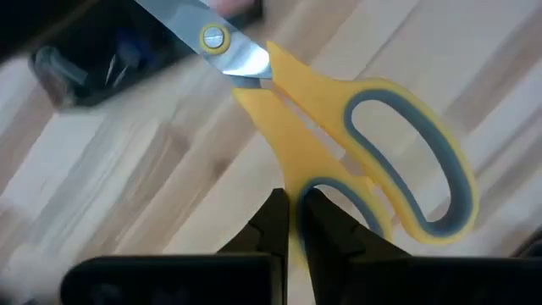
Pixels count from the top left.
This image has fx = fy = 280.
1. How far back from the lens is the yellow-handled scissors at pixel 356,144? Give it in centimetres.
Roughly 10 centimetres.
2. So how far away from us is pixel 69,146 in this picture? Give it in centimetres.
Estimated at 29 centimetres.
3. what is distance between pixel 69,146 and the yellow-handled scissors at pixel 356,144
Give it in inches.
roughly 12 inches
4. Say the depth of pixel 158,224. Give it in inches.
Somewhere near 12 inches.
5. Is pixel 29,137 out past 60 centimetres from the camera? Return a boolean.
False
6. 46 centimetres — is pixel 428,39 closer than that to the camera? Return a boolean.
True
